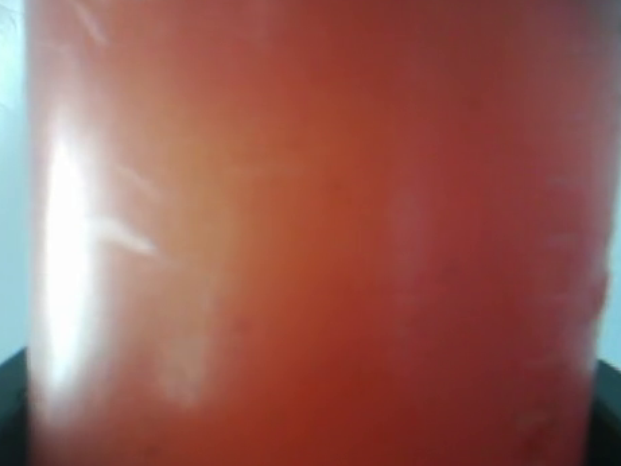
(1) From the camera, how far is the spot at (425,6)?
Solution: 0.066 metres
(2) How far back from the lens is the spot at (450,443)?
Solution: 0.076 metres
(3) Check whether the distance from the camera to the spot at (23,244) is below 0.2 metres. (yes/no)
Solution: no
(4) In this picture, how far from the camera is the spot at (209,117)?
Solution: 0.067 metres
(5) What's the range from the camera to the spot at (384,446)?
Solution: 0.073 metres
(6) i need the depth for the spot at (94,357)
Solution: 0.077 metres
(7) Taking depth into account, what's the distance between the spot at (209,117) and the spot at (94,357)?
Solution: 0.032 metres
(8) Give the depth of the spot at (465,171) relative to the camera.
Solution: 0.070 metres
